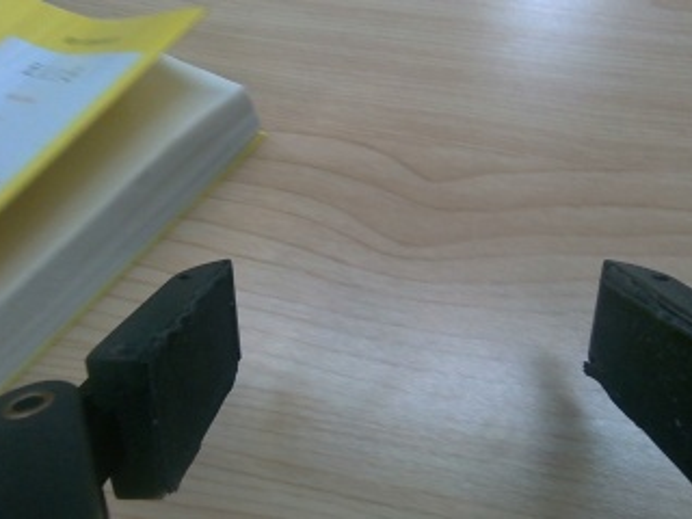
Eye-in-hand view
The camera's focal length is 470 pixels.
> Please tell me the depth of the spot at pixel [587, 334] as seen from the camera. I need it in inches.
4.6 in
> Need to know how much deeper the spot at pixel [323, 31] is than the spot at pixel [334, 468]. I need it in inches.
3.3 in
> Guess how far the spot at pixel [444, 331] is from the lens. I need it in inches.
4.8 in
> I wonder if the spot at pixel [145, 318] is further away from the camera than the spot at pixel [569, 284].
no
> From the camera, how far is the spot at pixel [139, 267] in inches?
5.7 in
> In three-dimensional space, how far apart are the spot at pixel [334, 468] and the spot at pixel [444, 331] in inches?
1.7 in
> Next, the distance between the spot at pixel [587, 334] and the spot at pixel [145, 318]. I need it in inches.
4.0 in
